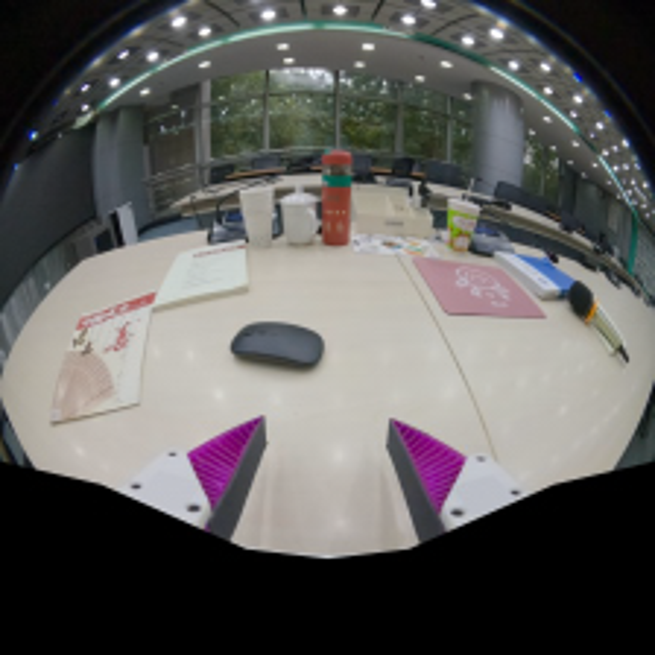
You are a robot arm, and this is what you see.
Which sits further from the lens, the mouse located at x=285, y=343 or the red container?
Answer:
red container
Length of the mouse located at x=285, y=343, in centimeters? Number only.
Answer:
10.7
